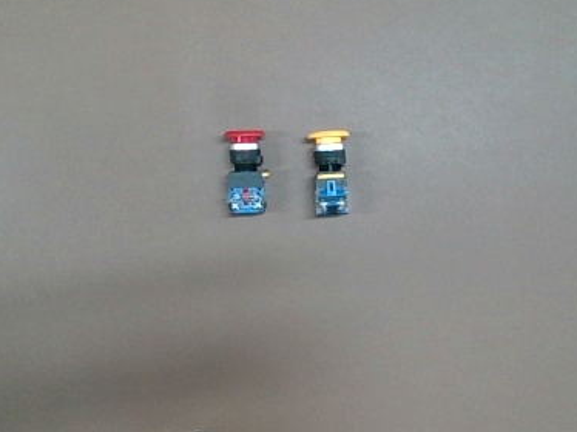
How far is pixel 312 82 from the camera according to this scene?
1.908 ft

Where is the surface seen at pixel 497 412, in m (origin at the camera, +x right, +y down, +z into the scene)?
(0.215, 0.202, 0.593)

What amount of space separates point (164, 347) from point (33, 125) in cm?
25.3

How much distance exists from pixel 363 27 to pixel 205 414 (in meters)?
0.412

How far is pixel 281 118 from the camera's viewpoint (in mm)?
585

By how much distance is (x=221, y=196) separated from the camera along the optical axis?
1.938 ft

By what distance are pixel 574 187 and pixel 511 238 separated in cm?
7.7

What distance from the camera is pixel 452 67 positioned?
0.576 meters

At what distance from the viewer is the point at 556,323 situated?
23.07 inches

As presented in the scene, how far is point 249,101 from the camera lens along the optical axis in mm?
585

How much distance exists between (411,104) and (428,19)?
3.08 inches

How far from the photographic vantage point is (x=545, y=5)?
0.570 m

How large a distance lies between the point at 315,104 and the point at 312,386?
0.280m

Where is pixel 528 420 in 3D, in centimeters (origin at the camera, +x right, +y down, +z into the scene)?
(24.7, 21.0, 59.2)

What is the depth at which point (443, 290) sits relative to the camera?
58.8 cm

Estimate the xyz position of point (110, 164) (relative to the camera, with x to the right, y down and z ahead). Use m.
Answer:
(-0.174, -0.049, 0.592)

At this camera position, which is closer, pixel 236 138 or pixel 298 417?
pixel 236 138

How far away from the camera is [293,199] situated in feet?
1.931

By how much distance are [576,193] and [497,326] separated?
149mm
